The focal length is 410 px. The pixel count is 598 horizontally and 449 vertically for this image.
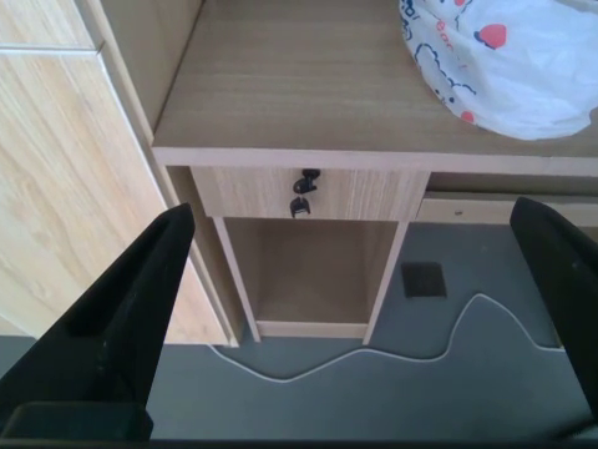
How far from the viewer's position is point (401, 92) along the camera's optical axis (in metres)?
0.504

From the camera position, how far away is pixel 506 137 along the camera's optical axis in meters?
0.457

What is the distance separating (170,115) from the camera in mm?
483

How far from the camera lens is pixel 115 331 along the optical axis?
0.082 m

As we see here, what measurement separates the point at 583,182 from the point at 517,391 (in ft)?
2.116

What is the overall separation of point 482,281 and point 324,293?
46.0 cm

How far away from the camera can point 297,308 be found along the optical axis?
930 mm

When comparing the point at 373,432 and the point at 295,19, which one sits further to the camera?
the point at 373,432

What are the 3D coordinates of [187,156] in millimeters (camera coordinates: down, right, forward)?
(-74, -123, 463)

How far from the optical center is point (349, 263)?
0.989 meters

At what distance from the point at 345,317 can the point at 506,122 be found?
59.1 cm

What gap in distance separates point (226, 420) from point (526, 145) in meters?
0.810

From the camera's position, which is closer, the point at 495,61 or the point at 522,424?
the point at 495,61

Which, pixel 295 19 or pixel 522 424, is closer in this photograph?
pixel 295 19

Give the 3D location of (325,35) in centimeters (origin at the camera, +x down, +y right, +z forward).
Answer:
(-26.3, 3.7, 57.9)

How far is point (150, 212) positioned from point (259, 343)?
22.11 inches

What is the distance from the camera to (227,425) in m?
0.906

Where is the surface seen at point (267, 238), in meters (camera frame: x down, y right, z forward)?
(0.037, -0.078, 1.022)

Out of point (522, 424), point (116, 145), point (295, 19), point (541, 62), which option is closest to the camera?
point (541, 62)

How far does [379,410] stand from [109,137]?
0.800 metres

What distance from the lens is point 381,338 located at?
1.016 meters

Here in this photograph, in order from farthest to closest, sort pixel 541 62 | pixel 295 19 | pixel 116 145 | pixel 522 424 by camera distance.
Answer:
pixel 522 424 > pixel 295 19 > pixel 116 145 > pixel 541 62

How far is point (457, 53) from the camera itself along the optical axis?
43.0 centimetres
